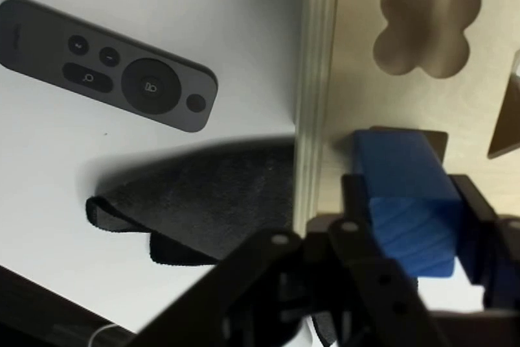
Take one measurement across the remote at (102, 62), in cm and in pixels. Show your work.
Physical span ~ 4.8 cm
Edge pixels: (90, 97), (114, 32)
Apparent span = sqrt((114 - 90)**2 + (97 - 32)**2) = 69 px
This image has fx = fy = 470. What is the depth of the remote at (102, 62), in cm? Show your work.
Distance = focal length * physical span / apparent span = 470 * 4.8 / 69 = 32.7 cm
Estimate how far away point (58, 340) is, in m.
1.46
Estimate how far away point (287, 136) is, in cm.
34.2
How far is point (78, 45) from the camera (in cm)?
30.4
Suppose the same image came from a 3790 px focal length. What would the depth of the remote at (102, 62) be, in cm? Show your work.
Distance = focal length * physical span / apparent span = 3790 * 4.8 / 69 = 263.7 cm
